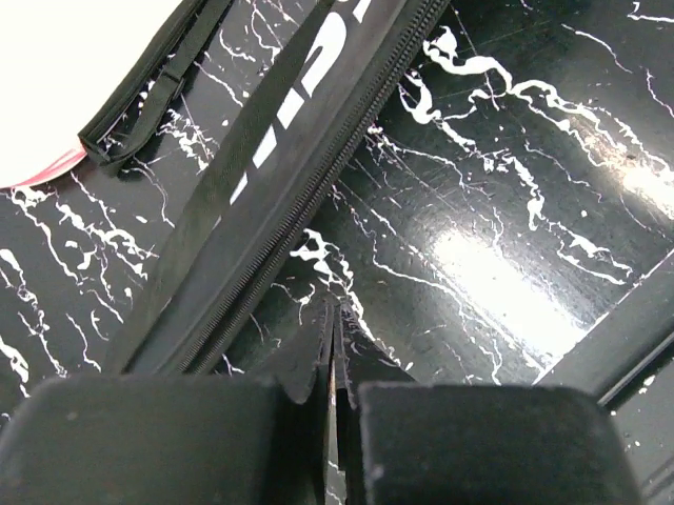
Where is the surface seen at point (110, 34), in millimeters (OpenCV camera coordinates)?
(-176, -171, 313)

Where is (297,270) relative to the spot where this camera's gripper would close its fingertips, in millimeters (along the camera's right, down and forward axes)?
(-28, -9, 151)

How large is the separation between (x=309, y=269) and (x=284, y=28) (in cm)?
18.4

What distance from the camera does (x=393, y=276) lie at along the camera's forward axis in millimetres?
287

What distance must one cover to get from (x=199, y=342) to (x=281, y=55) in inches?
8.64

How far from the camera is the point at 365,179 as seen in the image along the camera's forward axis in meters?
0.29

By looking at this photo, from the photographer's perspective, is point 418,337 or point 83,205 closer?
point 418,337

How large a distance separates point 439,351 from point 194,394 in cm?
26.3

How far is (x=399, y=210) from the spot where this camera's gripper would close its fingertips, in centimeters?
15.4

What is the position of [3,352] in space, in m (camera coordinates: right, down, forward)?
(-0.288, 0.083, 0.350)

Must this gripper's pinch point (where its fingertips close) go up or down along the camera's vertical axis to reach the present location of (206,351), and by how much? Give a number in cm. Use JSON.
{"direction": "down", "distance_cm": 4.8}

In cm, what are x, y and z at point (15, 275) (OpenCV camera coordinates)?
(-27.9, 1.6, 35.1)

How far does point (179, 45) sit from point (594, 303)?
35.9cm

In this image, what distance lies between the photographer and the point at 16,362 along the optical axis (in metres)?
0.35

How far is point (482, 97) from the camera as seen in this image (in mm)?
279

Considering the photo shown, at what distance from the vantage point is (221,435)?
0.04 m

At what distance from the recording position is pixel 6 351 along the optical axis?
1.145 feet

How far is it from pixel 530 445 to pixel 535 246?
265 mm

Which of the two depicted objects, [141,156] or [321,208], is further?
[141,156]

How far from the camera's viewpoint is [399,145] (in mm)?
289

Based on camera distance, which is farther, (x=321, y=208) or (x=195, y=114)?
(x=195, y=114)

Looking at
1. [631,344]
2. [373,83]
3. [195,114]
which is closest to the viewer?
[373,83]

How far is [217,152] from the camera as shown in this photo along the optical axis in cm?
31.7

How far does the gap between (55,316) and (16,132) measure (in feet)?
0.50

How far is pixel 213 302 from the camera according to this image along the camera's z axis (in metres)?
0.29

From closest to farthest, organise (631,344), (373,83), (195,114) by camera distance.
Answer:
(373,83) < (631,344) < (195,114)

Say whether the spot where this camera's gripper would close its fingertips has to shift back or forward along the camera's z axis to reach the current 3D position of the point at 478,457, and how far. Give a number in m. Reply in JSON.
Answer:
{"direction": "back", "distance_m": 0.119}
